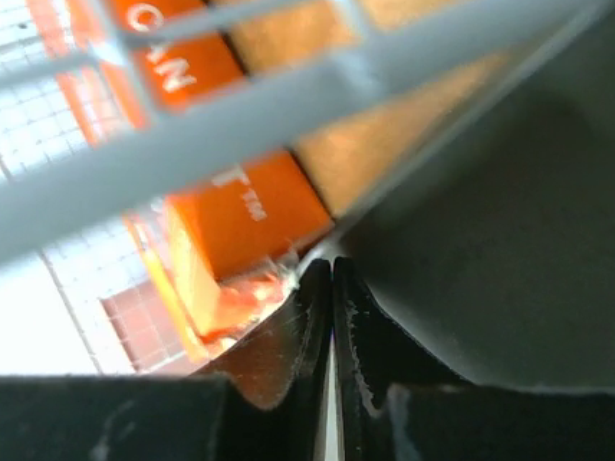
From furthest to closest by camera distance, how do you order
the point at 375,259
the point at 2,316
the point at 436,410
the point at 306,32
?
the point at 2,316 → the point at 375,259 → the point at 306,32 → the point at 436,410

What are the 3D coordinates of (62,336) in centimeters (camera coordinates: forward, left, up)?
(77.2, 32.1, -13.9)

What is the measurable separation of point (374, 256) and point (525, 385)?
0.045m

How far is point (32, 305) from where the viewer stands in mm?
772

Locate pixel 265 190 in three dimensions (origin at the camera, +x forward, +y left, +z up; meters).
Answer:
(0.110, 0.008, 0.008)

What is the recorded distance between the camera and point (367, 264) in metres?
0.136

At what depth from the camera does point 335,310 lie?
0.352ft

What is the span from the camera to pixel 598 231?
0.215 feet

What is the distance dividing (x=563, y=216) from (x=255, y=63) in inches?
2.67

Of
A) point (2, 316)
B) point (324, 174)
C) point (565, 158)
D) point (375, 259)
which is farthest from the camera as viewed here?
point (2, 316)

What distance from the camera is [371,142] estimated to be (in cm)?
8.3

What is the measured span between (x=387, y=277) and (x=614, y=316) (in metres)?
0.063

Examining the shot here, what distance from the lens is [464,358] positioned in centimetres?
11.4

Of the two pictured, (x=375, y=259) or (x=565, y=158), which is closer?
(x=565, y=158)

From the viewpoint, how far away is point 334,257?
15.0 centimetres

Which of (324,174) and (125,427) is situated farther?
(324,174)

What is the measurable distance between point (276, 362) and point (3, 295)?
2.595 feet

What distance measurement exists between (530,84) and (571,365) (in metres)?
0.044

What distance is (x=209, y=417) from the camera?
33 mm

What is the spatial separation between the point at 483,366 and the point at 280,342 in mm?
43

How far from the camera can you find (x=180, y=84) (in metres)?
0.111

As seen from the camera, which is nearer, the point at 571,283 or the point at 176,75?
the point at 571,283

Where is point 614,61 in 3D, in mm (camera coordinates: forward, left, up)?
(52, -30, 17)
